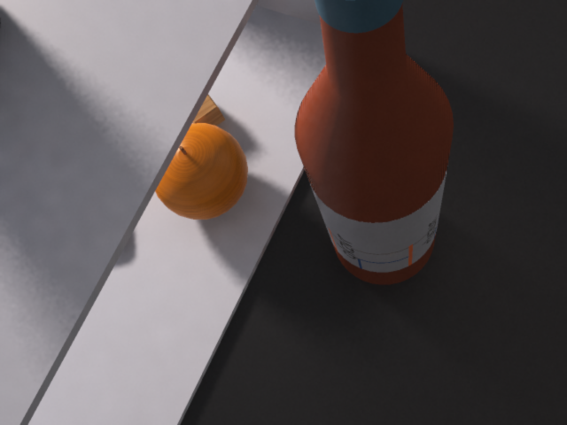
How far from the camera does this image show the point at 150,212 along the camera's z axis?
51.1 centimetres

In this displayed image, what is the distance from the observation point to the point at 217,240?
0.492 meters

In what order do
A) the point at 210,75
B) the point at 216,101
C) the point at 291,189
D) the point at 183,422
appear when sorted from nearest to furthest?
the point at 210,75, the point at 183,422, the point at 291,189, the point at 216,101

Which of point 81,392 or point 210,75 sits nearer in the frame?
point 210,75

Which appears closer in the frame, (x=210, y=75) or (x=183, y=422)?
(x=210, y=75)

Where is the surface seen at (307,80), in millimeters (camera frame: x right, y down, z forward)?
(20, -110, 524)

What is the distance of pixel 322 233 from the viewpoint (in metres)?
0.486

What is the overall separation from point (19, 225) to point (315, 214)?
245mm

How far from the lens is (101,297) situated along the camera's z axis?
494 millimetres

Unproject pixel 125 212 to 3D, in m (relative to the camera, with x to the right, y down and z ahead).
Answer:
(-0.073, 0.000, 0.291)

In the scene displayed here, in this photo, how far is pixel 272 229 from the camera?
48.7cm

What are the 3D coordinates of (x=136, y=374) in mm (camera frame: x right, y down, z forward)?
(-109, 121, 469)

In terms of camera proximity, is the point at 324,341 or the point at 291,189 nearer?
the point at 324,341

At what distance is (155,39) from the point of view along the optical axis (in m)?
0.320

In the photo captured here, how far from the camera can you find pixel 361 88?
24.1 cm

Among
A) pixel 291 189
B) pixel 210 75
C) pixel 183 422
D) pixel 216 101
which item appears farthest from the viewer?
pixel 216 101

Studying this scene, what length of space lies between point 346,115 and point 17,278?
167 millimetres

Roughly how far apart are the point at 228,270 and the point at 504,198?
21.5 centimetres

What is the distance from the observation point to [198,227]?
499 mm

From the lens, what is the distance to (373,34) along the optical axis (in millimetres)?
211

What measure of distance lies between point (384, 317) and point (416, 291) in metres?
0.030

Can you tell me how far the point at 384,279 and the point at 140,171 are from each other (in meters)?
0.216

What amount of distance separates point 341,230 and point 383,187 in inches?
3.11
